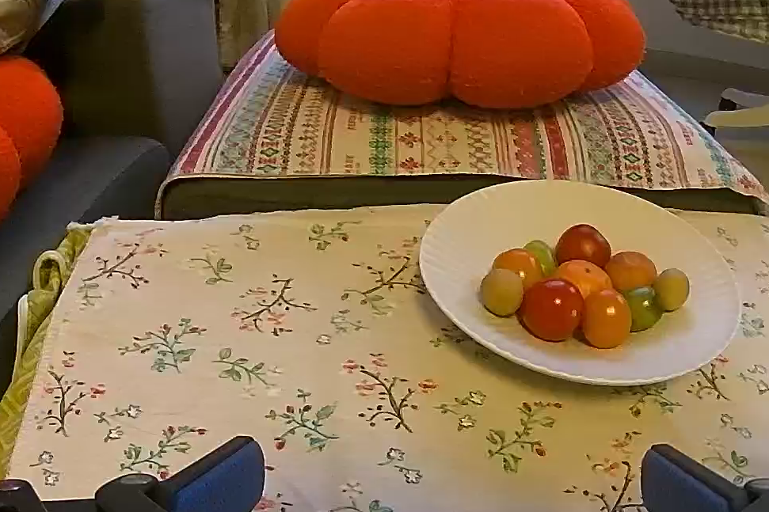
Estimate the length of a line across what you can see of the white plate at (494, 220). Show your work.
Actual span ≈ 20.8 cm
Opposite edges: (420, 250), (739, 314)
Apparent span = √((739 − 420)² + (314 − 250)²) = 325 px
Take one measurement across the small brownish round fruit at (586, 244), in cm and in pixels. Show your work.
Actual span ≈ 3.7 cm
Opposite edges: (557, 242), (610, 247)
Apparent span = √((610 − 557)² + (247 − 242)²) = 53 px
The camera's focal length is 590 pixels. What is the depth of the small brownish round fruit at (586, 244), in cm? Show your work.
Distance from the camera = focal length × actual span ÷ apparent span = 590 × 3.7 ÷ 53 = 41.2 cm
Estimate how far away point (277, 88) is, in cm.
55.0
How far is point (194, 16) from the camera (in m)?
0.571
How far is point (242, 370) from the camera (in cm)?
33.8
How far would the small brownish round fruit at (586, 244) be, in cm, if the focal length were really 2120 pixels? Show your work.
Distance from the camera = focal length × actual span ÷ apparent span = 2120 × 3.7 ÷ 53 = 148.0 cm
